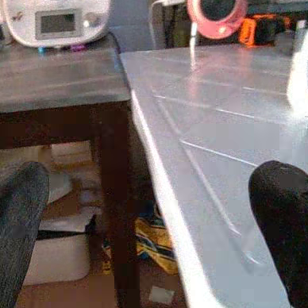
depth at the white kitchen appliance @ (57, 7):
79.0 cm
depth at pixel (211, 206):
23.7 cm
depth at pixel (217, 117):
37.9 cm
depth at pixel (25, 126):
49.5 cm
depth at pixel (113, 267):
71.2 cm
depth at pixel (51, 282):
95.6 cm
